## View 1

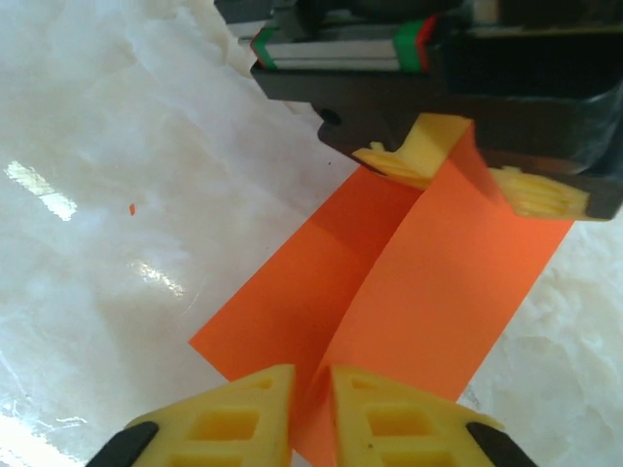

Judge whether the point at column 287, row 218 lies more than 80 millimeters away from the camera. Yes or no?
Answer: yes
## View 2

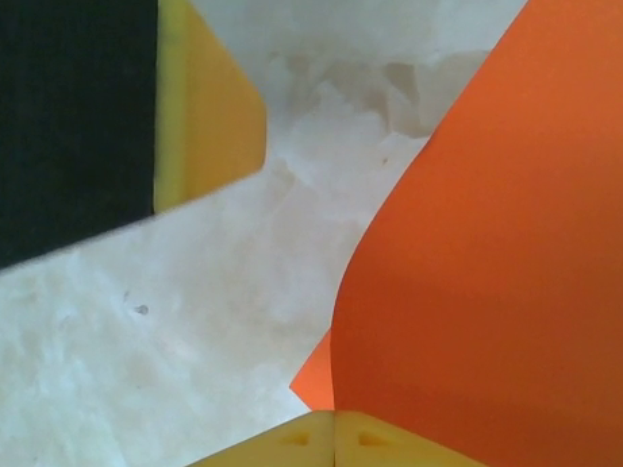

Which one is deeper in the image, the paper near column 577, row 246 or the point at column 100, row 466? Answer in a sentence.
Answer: The point at column 100, row 466, it's more distant.
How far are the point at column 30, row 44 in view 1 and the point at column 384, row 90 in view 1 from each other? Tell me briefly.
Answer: Close to 138 millimeters.
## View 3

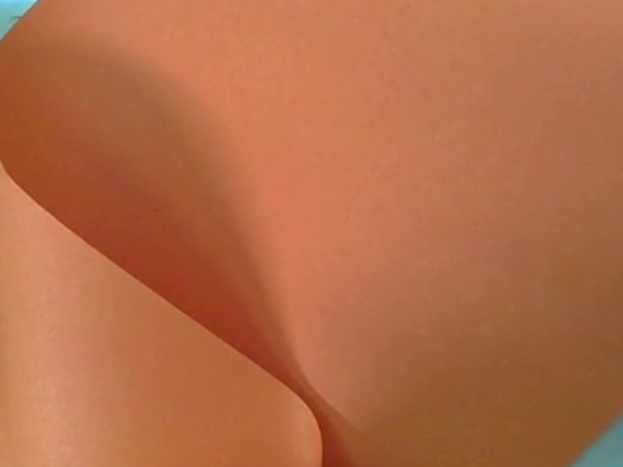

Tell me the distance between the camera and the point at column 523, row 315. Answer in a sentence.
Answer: It's roughly 82 millimeters from the lens.
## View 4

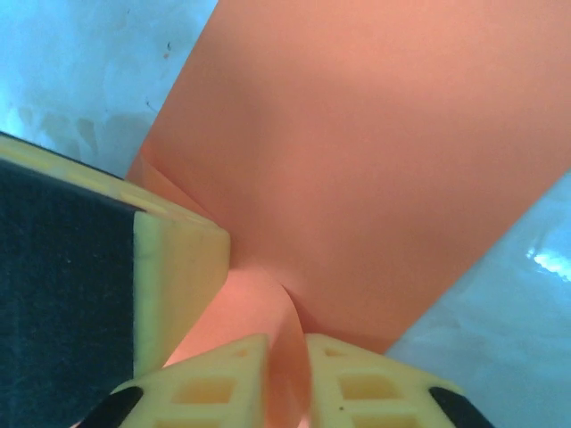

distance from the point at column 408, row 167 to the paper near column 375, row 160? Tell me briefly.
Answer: Approximately 8 millimeters.
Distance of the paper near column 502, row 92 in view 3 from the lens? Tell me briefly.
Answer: Roughly 82 millimeters.
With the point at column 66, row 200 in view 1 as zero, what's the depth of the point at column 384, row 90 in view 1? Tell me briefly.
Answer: -61 millimeters, approximately.
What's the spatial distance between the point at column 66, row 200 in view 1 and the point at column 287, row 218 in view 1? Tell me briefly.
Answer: ~78 millimeters
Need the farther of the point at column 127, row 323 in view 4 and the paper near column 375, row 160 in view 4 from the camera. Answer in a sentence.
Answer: The paper near column 375, row 160 in view 4 is deeper.
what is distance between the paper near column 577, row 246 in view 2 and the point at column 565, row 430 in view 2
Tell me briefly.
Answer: Looks like 42 millimeters.
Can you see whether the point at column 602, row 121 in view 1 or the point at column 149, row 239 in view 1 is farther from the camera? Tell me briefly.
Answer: The point at column 149, row 239 in view 1, I'd say.
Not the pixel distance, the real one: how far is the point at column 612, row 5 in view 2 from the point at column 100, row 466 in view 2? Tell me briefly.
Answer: Looks like 214 millimeters.
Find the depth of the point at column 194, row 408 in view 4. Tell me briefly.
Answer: Approximately 58 millimeters.
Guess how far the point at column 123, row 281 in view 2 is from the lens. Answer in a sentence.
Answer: That's 198 millimeters.
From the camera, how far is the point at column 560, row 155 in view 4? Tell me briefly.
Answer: About 70 millimeters from the camera.
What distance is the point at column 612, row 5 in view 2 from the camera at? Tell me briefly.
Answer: Roughly 122 millimeters.
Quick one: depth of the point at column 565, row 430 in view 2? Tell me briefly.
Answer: Depth: 116 millimeters.
